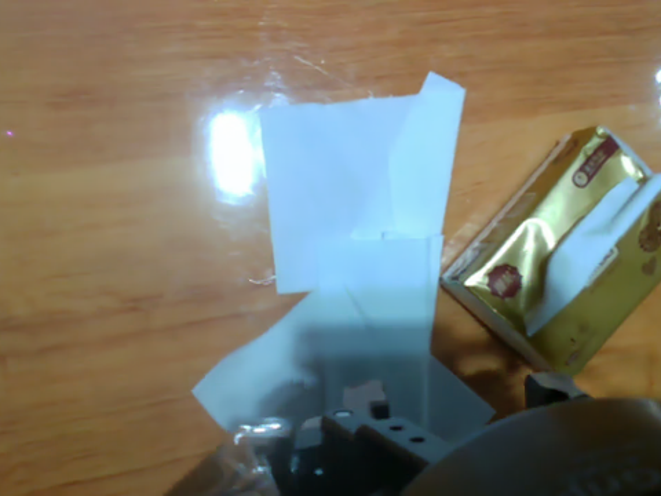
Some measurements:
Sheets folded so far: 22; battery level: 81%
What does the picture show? White paper sheets lie on a shiny wooden surface beside a gold tissue pack, with part of a dark gripper in front.
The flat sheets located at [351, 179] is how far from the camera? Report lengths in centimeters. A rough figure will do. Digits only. 39
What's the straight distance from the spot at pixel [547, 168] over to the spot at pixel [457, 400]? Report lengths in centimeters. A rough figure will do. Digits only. 15
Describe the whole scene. Several white tissue-like sheets overlap on a glossy, wood-grained surface, with a bright light reflection next to them. A gold pack with a white tissue sticking out sits to the right. Dark gripper parts cover the bottom edge of the view.
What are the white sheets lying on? A shiny wooden surface.
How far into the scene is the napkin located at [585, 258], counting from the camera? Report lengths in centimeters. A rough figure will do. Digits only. 34
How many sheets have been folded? 22 sheets have been folded so far.
